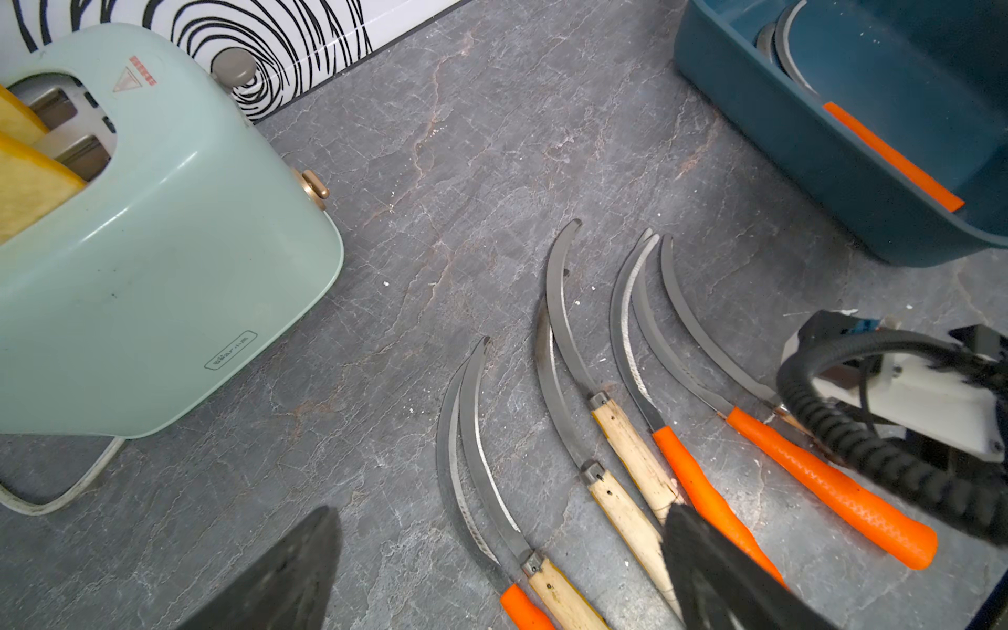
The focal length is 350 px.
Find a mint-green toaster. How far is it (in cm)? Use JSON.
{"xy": [159, 279], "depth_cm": 19.5}
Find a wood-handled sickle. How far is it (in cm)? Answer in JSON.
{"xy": [659, 489], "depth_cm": 25.5}
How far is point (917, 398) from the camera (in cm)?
19.0
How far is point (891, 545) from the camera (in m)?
0.25
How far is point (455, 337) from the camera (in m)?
0.31
